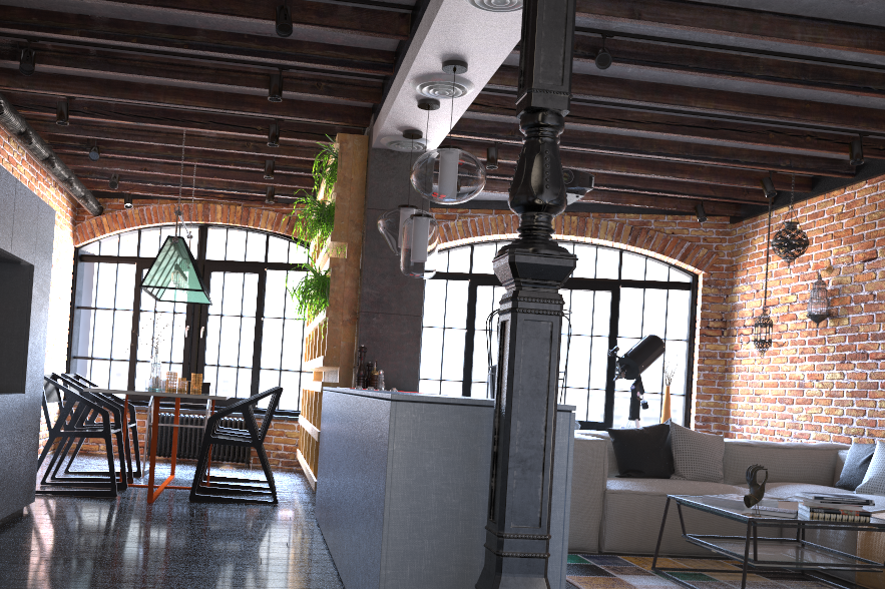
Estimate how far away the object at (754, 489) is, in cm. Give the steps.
Edges: (756, 464), (752, 508)
Physical size: about 19.2 cm
Size in the image = sqrt((756 - 752)^2 + (508 - 464)^2) = 44 px
Focal length: about 890 px
Depth = focal length * physical size / size in the image = 890 * 19.2 / 44 = 388.4 cm
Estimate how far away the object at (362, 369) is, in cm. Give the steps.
Edges: (363, 345), (360, 388)
Physical size: about 27.5 cm
Size in the image = sqrt((363 - 360)^2 + (388 - 345)^2) = 43 px
Depth = focal length * physical size / size in the image = 890 * 27.5 / 43 = 569.2 cm
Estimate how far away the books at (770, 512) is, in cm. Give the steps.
Edges: (748, 511), (798, 514)
Physical size: about 21.9 cm
Size in the image = sqrt((798 - 748)^2 + (514 - 511)^2) = 50 px
Depth = focal length * physical size / size in the image = 890 * 21.9 / 50 = 389.8 cm
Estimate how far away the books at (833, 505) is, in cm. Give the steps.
Edges: (803, 503), (863, 509)
Physical size: about 27.6 cm
Size in the image = sqrt((863 - 803)^2 + (509 - 503)^2) = 60 px
Depth = focal length * physical size / size in the image = 890 * 27.6 / 60 = 409.4 cm
